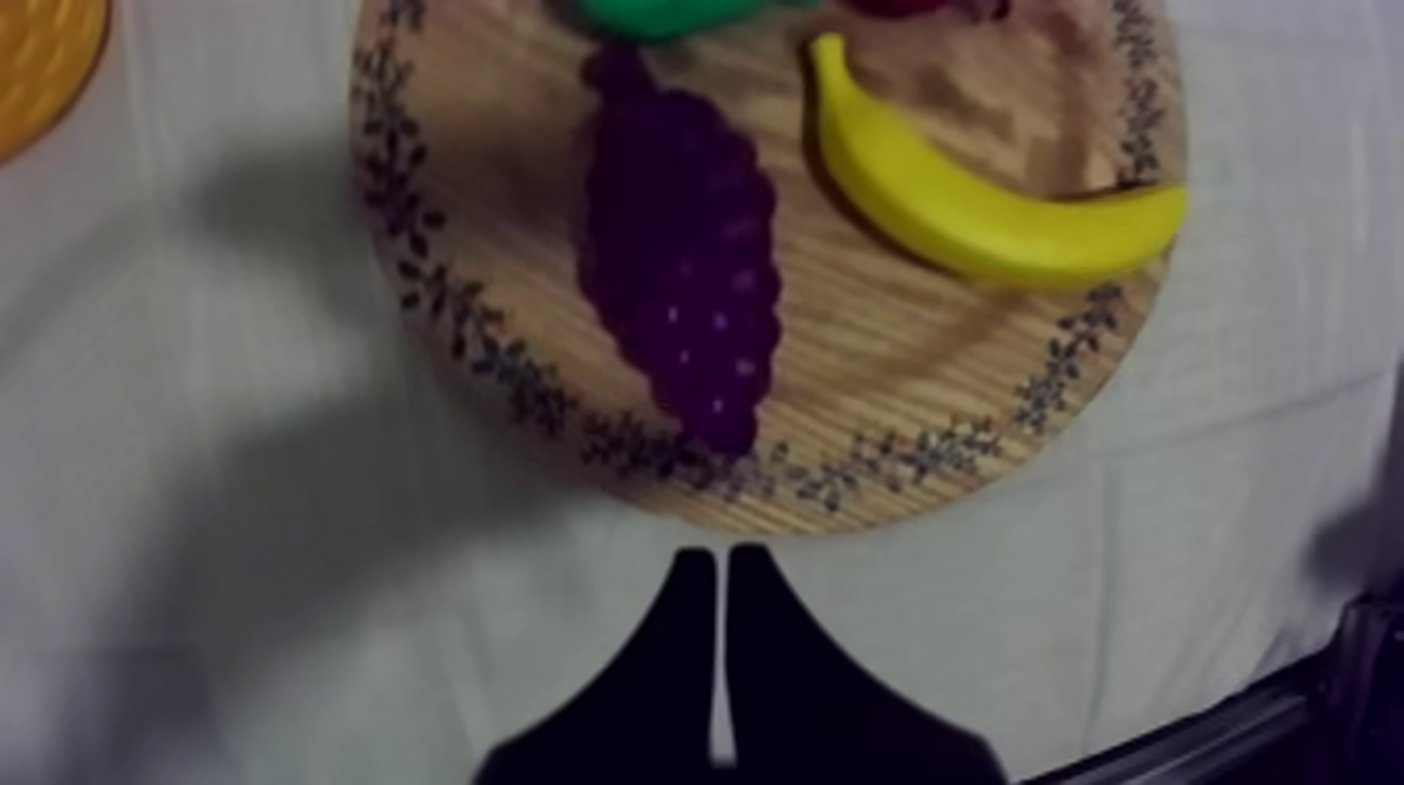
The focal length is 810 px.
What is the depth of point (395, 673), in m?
0.30
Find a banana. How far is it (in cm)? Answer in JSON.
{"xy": [985, 211], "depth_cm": 25.4}
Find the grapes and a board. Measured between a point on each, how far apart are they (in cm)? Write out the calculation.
Grapes: pixel (680, 262), depth ≈ 22.8 cm
Board: pixel (943, 355), depth ≈ 29.6 cm
Offset in the image plane ≈ 10.0 cm
Depth offset = 29.6 - 22.8 = 6.8 cm
Total distance = sqrt(offset in the image plane^2 + depth offset^2) = sqrt(10.0^2 + 6.8^2) = 12.1 cm
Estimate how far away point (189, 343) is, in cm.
26.9
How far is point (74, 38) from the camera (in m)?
0.23
